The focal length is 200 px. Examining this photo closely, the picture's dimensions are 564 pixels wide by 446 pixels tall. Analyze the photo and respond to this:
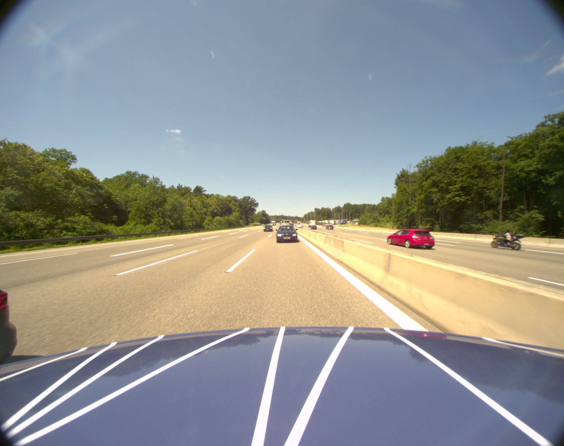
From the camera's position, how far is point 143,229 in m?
35.1

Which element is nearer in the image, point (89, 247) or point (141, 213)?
point (89, 247)

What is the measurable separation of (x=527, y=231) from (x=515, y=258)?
41.4 meters

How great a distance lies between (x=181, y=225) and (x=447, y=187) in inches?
2978

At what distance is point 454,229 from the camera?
66.3 meters

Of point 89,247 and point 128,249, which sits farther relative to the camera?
point 89,247

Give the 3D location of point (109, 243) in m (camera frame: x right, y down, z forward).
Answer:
(-18.72, 2.18, 21.86)

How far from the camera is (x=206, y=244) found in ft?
58.6

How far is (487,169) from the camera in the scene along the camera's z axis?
165 feet

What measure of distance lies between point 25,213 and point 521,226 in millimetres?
73734

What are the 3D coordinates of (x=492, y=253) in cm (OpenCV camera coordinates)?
(1511, 218, 1448)

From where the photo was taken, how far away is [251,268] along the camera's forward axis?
7.62m

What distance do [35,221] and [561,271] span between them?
38.8m

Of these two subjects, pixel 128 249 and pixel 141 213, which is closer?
pixel 128 249

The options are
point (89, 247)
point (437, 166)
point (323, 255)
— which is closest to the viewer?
point (323, 255)

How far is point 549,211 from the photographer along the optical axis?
50.9m

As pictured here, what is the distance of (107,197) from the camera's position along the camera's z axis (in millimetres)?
43729

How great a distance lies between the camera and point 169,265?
8.77 meters

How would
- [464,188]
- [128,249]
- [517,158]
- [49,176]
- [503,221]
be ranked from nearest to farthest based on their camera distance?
[128,249]
[49,176]
[517,158]
[503,221]
[464,188]

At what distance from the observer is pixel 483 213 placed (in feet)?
174

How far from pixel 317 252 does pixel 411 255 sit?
247 inches

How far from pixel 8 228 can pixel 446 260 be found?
114ft

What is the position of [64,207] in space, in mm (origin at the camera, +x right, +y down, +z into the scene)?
(-26111, -1815, 24329)
